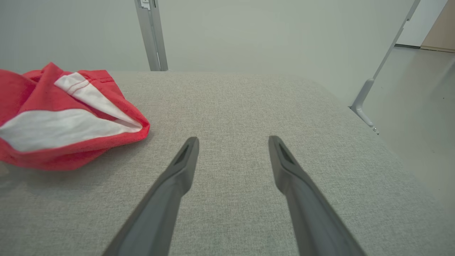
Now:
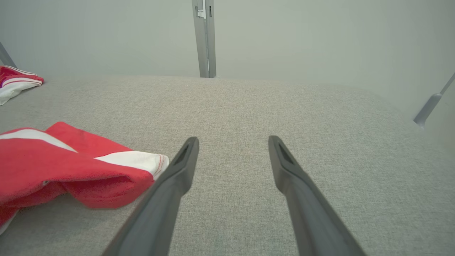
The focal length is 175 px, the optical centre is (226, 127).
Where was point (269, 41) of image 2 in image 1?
[218, 33]
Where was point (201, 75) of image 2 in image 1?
[151, 69]
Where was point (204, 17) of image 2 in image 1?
[148, 7]
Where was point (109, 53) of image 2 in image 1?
[42, 48]
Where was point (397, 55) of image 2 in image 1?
[334, 46]
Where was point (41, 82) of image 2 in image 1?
out of view
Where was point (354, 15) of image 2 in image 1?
[294, 8]
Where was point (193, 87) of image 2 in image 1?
[134, 81]
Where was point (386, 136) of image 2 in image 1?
[315, 117]
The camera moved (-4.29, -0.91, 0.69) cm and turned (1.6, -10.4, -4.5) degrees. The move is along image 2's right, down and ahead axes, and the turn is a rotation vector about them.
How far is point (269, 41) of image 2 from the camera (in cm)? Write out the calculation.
Same point in image 1: (218, 33)
Lens distortion: small
Without the rotation = (218, 33) rotated by (-1.6, 10.4, 4.5) degrees = (257, 39)
Shift in x = 257 - 269 = -12 px
Pixels from centre = 257 - 226 = 31 px
Depth = (focal length * move right - pixels from centre * move ahead) / shift = (175 * (-4.29) - 31 * 0.69) / (-12) = (-750.75 - 21.39) / (-12) = -772.14 / (-12) = 64.3 cm
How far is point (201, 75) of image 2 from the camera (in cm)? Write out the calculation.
Same point in image 1: (151, 69)
Lens distortion: small
Without the rotation = (151, 69) rotated by (-1.6, 10.4, 4.5) degrees = (191, 73)
Shift in x = 191 - 201 = -10 px
Pixels from centre = 191 - 226 = -35 px
Depth = (focal length * move right - pixels from centre * move ahead) / shift = (175 * (-4.29) - (-35) * 0.69) / (-10) = (-750.75 - (-24.15)) / (-10) = -726.6 / (-10) = 72.7 cm
